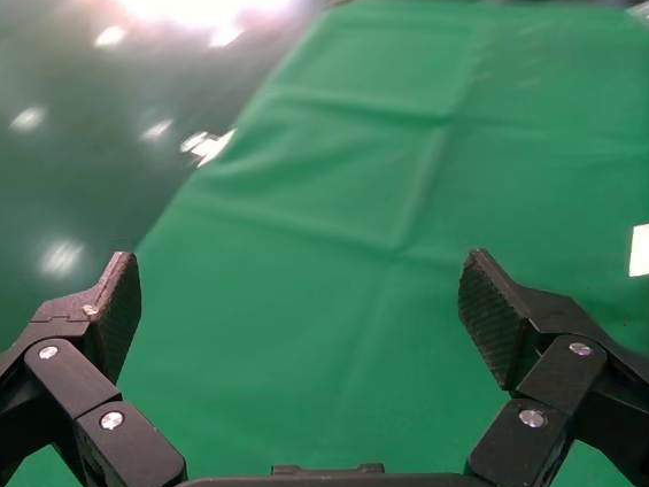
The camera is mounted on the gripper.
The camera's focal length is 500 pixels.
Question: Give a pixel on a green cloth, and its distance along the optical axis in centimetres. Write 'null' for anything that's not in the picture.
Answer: (422, 236), 62.6 centimeters

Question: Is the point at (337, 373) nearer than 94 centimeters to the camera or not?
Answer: yes

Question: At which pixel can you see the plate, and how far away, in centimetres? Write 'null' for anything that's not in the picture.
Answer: null

